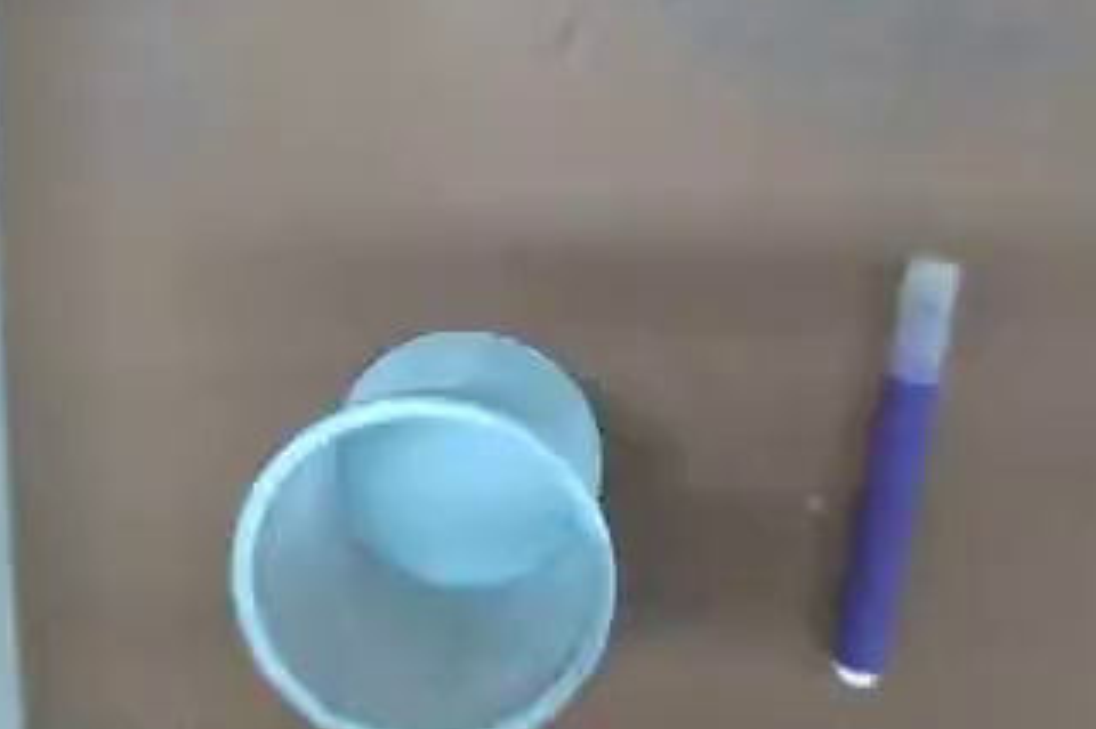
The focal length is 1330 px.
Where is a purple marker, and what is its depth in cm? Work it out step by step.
Pixel: (885, 515)
Edge pixels: (855, 686), (931, 261)
Size in the image = √((931 − 855)² + (686 − 261)²) = 432 px
Physical size ≈ 13.2 cm
Distance from the camera = focal length × physical size / size in the image = 1330 × 13.2 / 432 = 40.6 cm
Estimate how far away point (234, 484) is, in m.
0.408
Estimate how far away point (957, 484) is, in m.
0.400
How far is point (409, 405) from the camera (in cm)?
30.1
